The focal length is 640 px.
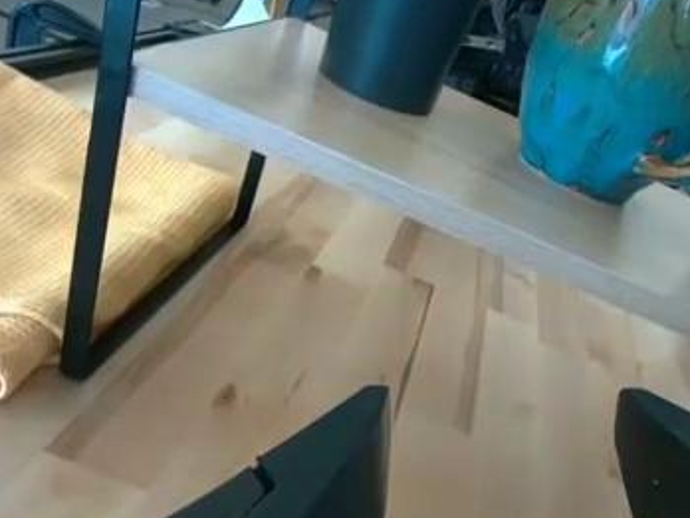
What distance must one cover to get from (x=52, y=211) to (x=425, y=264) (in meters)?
0.262

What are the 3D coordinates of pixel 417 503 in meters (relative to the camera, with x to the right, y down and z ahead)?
(0.036, 0.120, 0.307)

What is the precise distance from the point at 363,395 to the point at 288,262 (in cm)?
35.9

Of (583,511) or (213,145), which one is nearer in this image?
(583,511)

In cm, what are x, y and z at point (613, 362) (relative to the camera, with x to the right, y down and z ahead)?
(21.4, 8.2, 48.3)

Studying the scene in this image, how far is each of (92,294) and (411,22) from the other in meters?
0.184

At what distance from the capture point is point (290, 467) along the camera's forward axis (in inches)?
2.96

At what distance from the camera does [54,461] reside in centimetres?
27.8

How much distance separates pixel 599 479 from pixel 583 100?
22.3cm

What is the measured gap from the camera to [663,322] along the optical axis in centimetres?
23.3

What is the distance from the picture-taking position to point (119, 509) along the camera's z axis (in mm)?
266

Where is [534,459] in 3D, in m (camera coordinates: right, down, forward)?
(0.111, 0.117, 0.358)

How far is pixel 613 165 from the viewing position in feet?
0.954

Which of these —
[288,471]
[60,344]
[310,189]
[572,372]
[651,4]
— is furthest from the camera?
[310,189]

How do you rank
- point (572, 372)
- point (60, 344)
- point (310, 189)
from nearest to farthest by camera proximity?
1. point (60, 344)
2. point (572, 372)
3. point (310, 189)

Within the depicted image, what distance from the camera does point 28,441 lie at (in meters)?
0.283

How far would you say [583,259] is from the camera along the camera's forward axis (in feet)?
0.774

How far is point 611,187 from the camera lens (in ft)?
0.987

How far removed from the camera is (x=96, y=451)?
287mm

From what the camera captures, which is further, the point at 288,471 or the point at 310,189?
the point at 310,189

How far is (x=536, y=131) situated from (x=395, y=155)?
0.296 ft

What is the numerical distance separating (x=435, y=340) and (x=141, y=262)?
18.9cm
